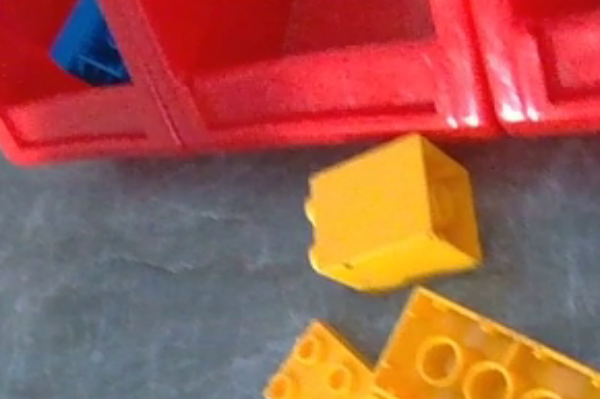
Question: Horizontally speaking, is the yellow cube at (392, 213) between the long studded brick at (501, 391) and the left edge of the image?
Answer: yes

Question: If I stand where the camera is, which way do I move my hand to go from the long studded brick at (501, 391) to the yellow cube at (392, 213), left or right?
Answer: left

Question: If a printer prints this photo starting from its bottom edge, which of the long studded brick at (501, 391) or the yellow cube at (392, 213) gets printed first?
Answer: the long studded brick

